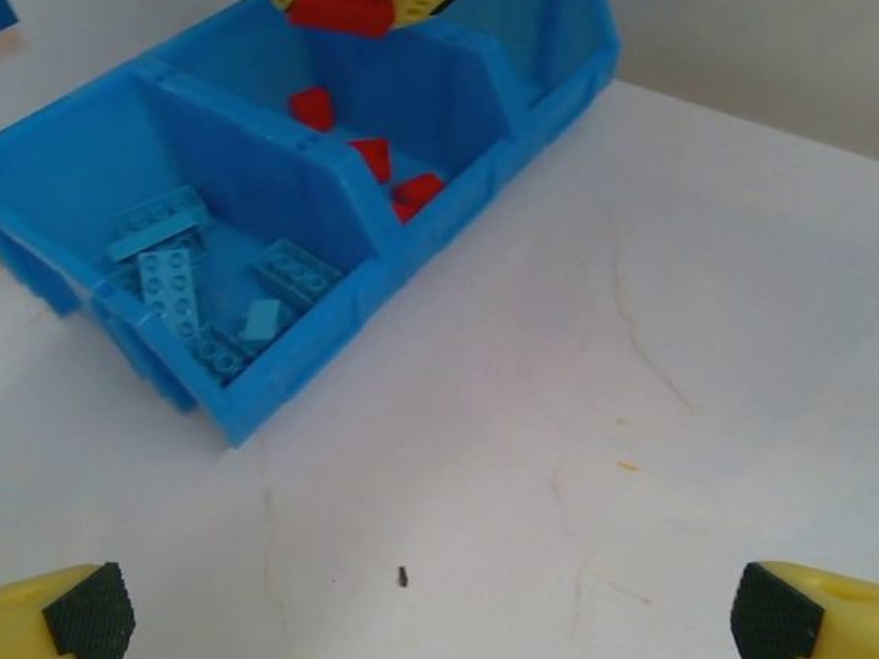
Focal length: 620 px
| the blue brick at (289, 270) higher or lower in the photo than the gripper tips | higher |
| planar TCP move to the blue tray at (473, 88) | right: 36 millimetres and up: 63 millimetres |
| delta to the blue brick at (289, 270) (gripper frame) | left: 93 millimetres, down: 52 millimetres and forward: 343 millimetres |
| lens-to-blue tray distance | 439 millimetres |
